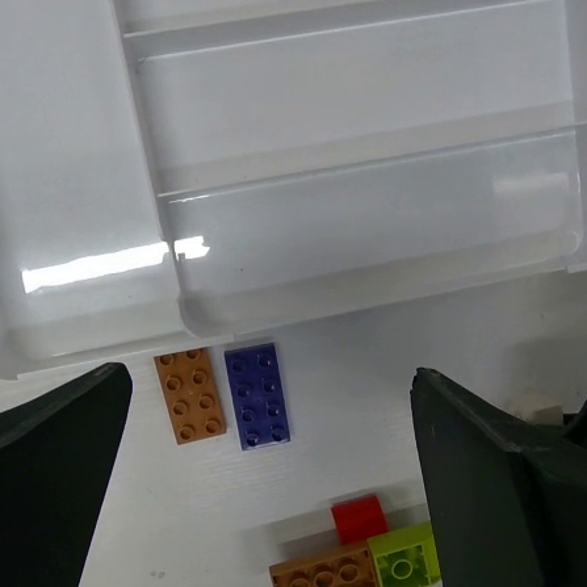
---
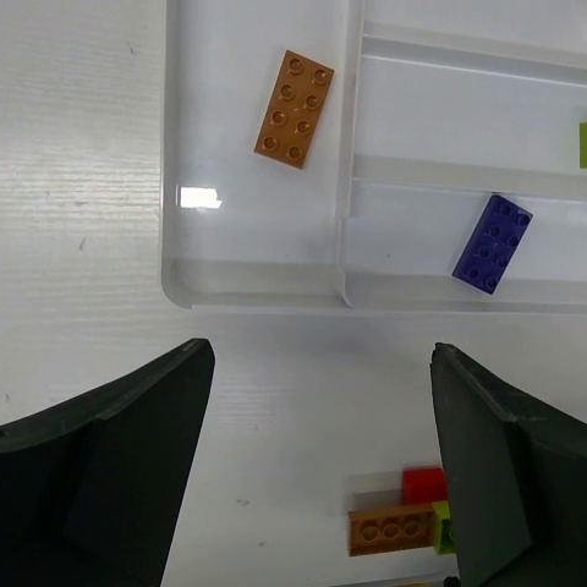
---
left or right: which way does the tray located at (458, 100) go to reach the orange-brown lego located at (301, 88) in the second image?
left
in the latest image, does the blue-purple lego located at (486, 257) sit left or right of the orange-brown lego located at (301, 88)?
right
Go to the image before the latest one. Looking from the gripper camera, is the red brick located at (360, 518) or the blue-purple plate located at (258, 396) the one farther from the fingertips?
red brick
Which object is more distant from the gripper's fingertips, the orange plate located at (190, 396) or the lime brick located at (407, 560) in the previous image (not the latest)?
lime brick
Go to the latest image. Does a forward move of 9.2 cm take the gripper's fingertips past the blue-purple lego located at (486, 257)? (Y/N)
N
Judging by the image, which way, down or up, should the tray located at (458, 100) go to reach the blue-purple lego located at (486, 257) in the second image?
down
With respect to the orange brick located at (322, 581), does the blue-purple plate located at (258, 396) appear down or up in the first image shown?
up
